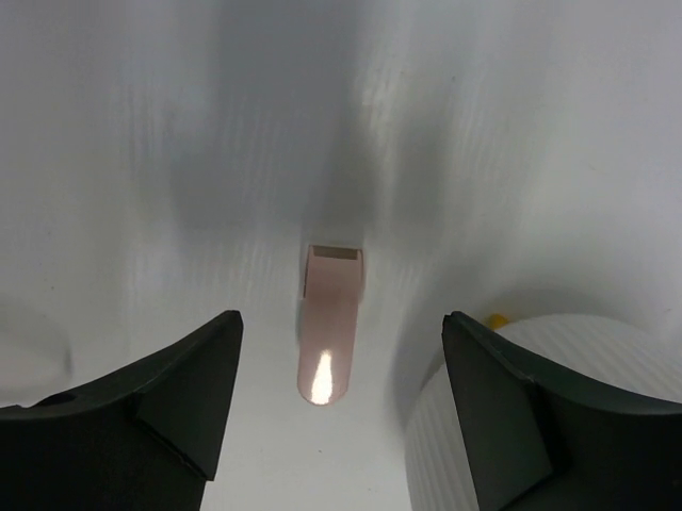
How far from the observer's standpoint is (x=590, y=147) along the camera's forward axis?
17.9 cm

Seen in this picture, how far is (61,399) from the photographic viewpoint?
76 millimetres

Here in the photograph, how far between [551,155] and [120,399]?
0.180 metres

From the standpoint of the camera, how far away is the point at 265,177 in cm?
17.5

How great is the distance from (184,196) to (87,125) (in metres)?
0.044

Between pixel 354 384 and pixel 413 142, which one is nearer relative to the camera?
pixel 413 142

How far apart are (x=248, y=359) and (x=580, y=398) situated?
167mm

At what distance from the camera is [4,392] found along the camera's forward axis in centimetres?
20.8

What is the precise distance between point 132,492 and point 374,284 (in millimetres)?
137

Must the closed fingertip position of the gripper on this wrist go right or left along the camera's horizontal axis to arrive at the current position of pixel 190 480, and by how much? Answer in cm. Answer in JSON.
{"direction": "left", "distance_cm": 3.6}

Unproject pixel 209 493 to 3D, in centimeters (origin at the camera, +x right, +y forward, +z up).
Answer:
(-8.2, 24.5, -13.7)

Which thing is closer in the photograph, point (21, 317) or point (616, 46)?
point (616, 46)

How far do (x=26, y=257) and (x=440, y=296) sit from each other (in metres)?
0.188

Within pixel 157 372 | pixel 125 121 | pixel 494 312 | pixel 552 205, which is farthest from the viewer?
pixel 494 312

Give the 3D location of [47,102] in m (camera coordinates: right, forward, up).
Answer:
(-0.116, 0.159, 0.061)

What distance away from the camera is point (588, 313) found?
0.212 metres

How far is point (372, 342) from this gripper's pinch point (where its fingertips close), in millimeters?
66

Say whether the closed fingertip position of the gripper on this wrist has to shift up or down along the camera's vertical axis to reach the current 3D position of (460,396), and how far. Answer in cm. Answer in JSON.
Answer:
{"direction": "down", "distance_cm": 2.0}

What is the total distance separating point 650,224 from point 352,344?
15.1 centimetres

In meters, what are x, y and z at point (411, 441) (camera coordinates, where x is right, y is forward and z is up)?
(0.031, 0.206, -0.089)

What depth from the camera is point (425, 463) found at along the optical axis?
0.183 m

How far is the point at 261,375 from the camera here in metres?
0.214

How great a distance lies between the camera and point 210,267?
0.190 metres

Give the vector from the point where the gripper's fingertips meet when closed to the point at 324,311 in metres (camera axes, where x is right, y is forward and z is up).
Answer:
(-0.007, 0.021, 0.001)

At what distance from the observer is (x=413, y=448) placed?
0.200 meters

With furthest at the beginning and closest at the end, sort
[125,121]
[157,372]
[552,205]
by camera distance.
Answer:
1. [552,205]
2. [125,121]
3. [157,372]

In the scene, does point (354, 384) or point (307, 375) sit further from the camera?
point (354, 384)
